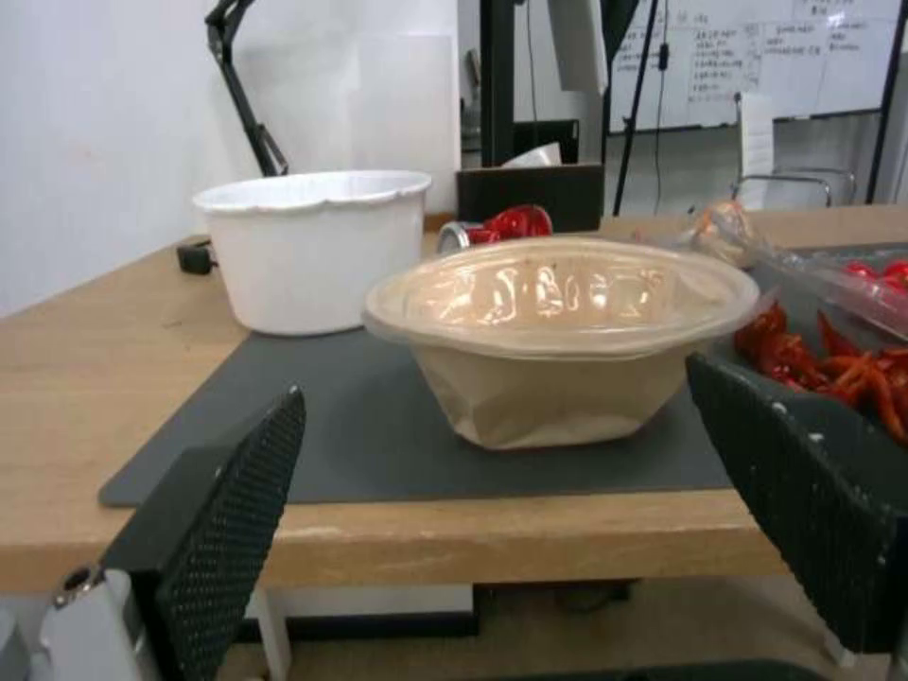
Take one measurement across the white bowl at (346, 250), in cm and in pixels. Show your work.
Physical span ~ 18.3 cm
Edge pixels: (218, 263), (419, 243)
Span in pixels = sqrt((419 - 218)**2 + (263 - 243)**2) = 202 px
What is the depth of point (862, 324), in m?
0.326
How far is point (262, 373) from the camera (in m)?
0.357
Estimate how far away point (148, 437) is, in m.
0.295
